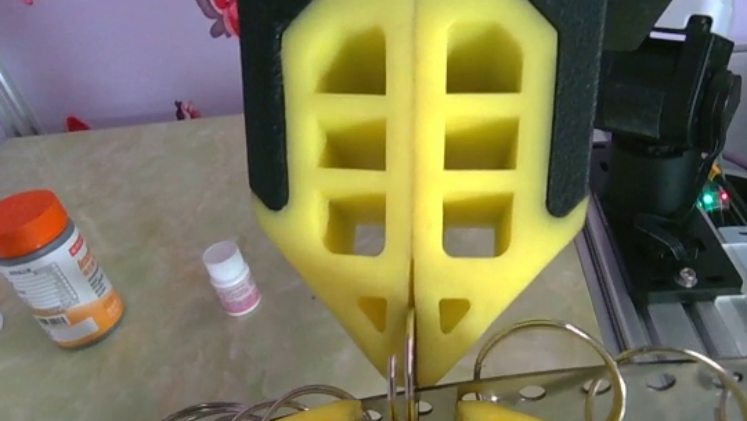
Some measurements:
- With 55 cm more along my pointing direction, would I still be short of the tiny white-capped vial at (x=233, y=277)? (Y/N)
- N
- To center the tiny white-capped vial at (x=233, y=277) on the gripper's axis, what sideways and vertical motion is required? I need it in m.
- 0.126 m left, then 0.149 m down
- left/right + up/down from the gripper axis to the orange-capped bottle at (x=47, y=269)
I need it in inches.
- 9.4 in left, then 5.0 in down
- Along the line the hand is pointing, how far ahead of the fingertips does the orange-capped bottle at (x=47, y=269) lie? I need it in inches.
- 8.7 in
